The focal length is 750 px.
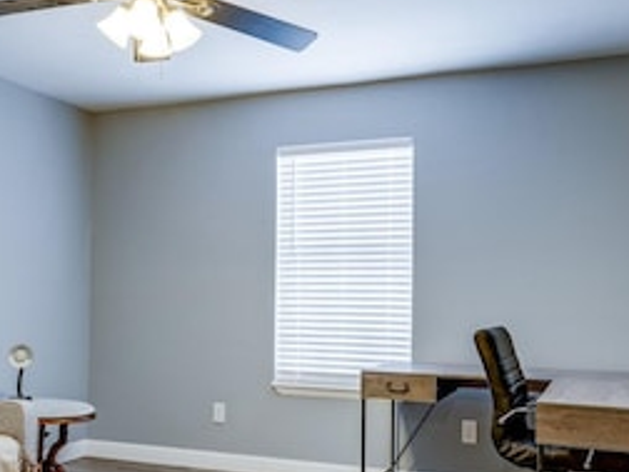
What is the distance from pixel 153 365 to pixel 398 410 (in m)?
1.70

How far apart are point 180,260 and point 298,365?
1.06 metres

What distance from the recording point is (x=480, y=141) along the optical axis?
4245 mm

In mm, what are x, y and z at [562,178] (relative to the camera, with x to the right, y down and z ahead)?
(1320, -293, 4062)

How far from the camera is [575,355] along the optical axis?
396 cm

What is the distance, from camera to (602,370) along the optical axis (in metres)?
3.88

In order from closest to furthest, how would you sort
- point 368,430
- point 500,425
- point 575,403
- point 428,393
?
point 575,403 < point 500,425 < point 428,393 < point 368,430

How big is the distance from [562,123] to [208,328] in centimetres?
245

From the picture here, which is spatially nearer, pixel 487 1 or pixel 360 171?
pixel 487 1

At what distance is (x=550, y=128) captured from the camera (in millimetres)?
4112

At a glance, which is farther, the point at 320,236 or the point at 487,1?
the point at 320,236

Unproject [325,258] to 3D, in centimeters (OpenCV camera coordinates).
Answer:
(7, 15, 457)

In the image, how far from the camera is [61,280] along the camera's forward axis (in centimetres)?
488

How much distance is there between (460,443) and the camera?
4.10 m

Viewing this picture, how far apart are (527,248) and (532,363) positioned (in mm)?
622

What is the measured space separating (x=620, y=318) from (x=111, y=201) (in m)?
3.30

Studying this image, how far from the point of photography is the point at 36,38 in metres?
3.76

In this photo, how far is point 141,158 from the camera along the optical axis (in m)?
5.09

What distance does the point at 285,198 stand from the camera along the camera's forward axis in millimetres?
4689

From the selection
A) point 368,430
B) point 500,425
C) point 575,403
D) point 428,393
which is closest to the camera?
point 575,403

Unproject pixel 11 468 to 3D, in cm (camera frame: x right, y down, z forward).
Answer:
(-136, 104, 325)

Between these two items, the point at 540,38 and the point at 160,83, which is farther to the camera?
the point at 160,83

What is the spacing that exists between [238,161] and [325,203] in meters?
0.66
